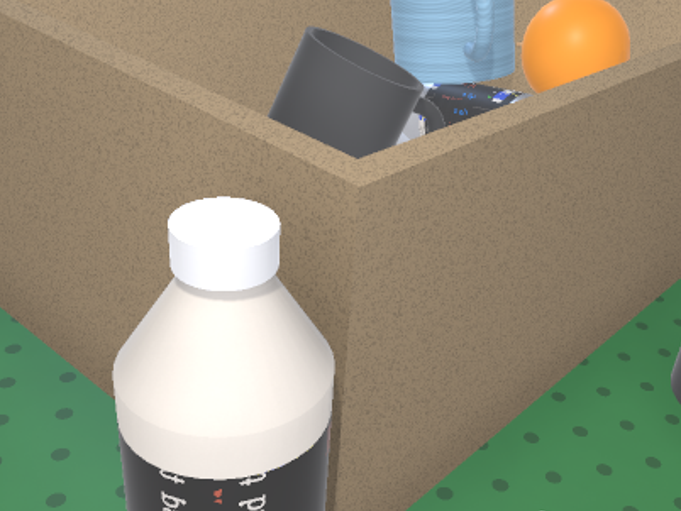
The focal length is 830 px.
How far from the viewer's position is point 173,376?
235mm

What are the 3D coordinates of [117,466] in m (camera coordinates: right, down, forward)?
(-0.096, 0.092, 0.375)

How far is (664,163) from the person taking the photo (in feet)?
1.395

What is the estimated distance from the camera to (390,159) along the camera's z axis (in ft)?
0.851

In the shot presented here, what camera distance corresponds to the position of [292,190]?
0.264 m

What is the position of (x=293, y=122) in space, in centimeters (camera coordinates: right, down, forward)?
(-2.4, -6.9, 44.1)

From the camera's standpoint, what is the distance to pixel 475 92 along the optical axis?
1.692 ft

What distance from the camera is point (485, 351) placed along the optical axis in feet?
1.157

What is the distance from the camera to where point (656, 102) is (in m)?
0.382

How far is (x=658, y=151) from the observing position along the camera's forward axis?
1.347 ft

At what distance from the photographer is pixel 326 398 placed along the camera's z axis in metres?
0.253
